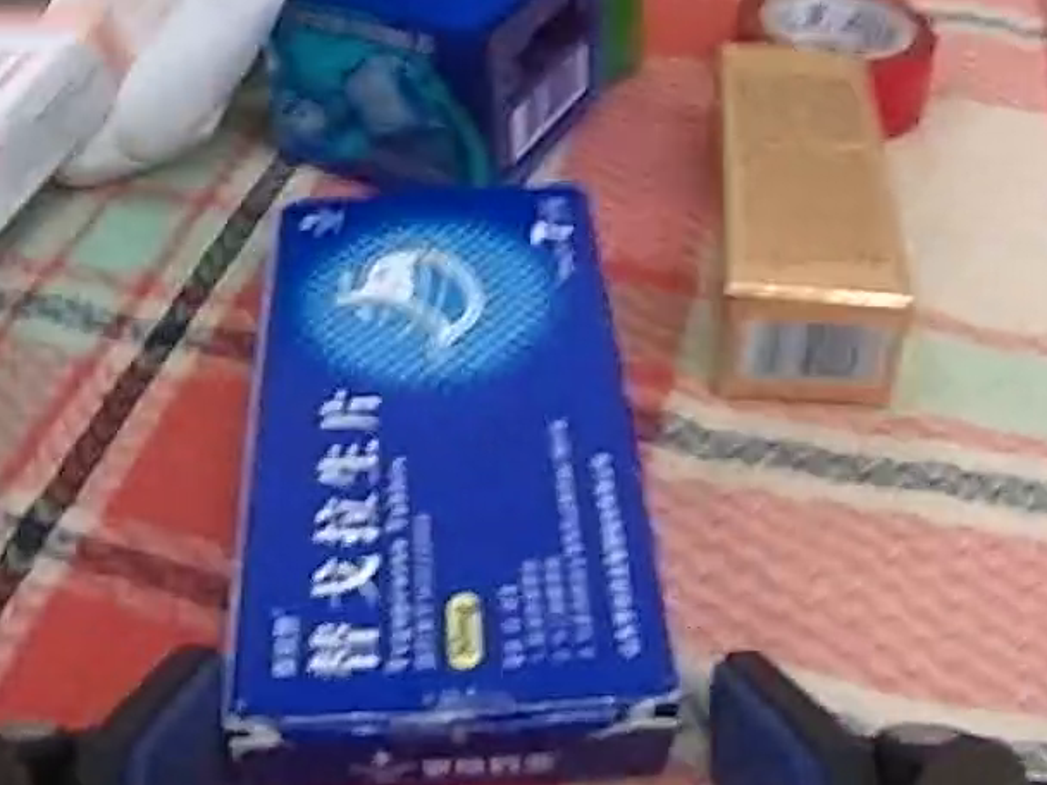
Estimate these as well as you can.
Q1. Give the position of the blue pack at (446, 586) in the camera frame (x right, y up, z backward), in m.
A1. (-0.003, -0.029, -0.165)

